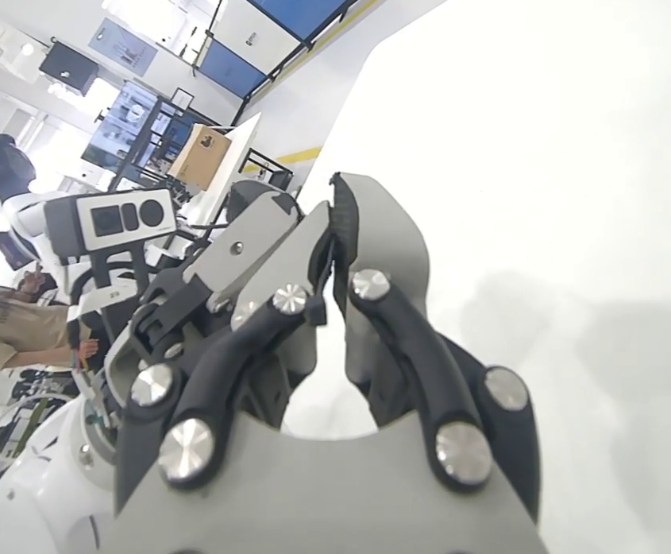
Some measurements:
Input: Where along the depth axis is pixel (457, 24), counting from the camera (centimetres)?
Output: 39.6 cm
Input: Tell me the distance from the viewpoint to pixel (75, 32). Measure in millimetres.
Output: 4098 mm
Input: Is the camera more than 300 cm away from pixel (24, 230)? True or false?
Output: false
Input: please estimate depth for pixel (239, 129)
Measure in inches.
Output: 65.3 in
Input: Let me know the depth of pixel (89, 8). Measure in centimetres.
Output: 403.8 cm
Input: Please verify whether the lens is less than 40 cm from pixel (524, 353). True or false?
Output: true
